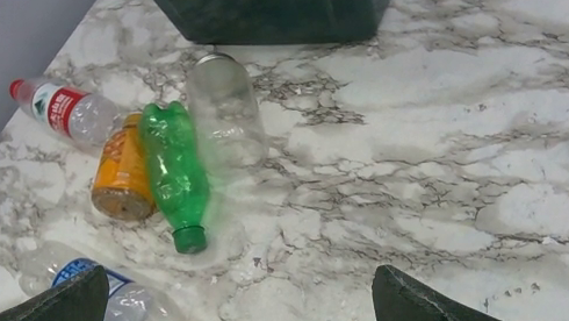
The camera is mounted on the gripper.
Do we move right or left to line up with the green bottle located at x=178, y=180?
left
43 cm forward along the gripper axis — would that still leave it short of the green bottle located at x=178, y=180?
No.
